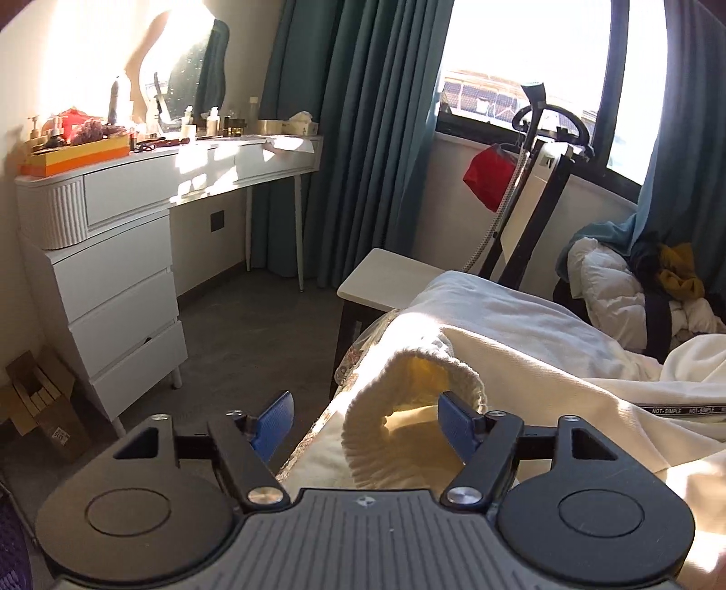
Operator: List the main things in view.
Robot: Gripper, bed, pale garment, white vanity, mirror, toiletries, curtains, window, white-topped table, red bag, cardboard box, puffy white jacket
Operator: What's the z-distance of the surface at (108, 246) from the camera (mm)?
Robot: Looks like 570 millimetres.
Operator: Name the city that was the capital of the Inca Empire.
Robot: The capital of the Inca Empire was Cusco.
Operator: Relative to the camera, is the bedside table at (390, 277) nearer than the white dresser at (113, 272)? (yes/no)
Robot: No.
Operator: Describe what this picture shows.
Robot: A two-fingered gripper with blue pads reaches toward pale fabric on a bed in a sunlit bedroom with a white vanity and blue-green curtains.
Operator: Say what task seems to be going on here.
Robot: Handling or folding clothing
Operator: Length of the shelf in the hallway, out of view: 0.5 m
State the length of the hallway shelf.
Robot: The hallway shelf is 0.5 m long.
